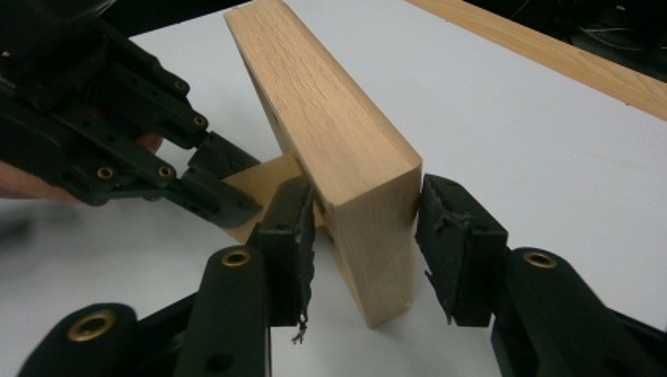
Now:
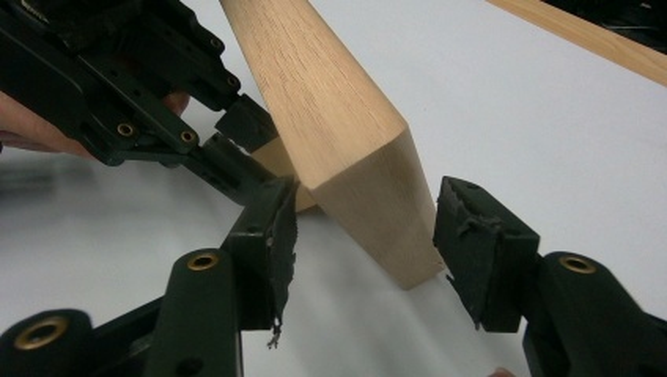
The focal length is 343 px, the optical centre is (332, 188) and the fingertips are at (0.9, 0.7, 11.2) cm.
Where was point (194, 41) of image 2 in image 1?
[159, 85]
